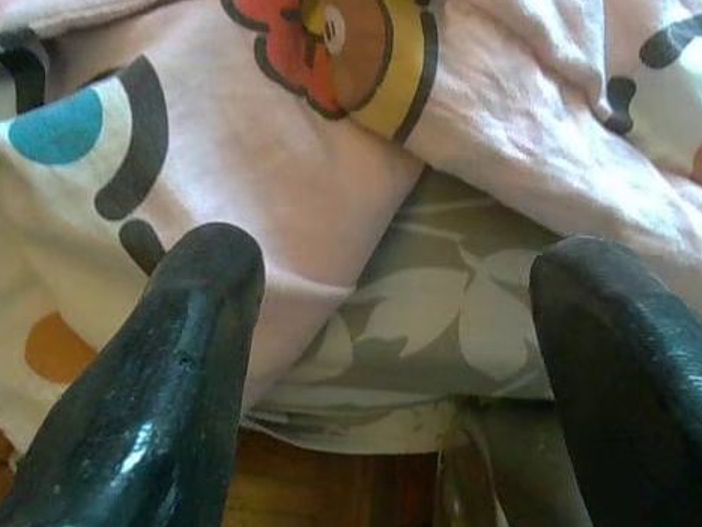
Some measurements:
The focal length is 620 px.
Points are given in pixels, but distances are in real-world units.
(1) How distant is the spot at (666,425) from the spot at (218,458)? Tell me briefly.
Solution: Roughly 2.0 inches.
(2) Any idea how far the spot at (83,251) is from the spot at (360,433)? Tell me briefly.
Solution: Close to 9.0 inches.
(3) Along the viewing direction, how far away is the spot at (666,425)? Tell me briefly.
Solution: Roughly 2.5 inches from the viewpoint.
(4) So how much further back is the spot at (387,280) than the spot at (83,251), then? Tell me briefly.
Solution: Looks like 2.0 inches.
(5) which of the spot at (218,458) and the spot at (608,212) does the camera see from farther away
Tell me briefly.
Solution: The spot at (608,212) sits farther back.
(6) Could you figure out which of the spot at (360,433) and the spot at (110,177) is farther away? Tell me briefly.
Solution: My answer is the spot at (360,433).
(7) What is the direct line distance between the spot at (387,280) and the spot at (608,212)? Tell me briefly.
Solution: approx 3.2 inches
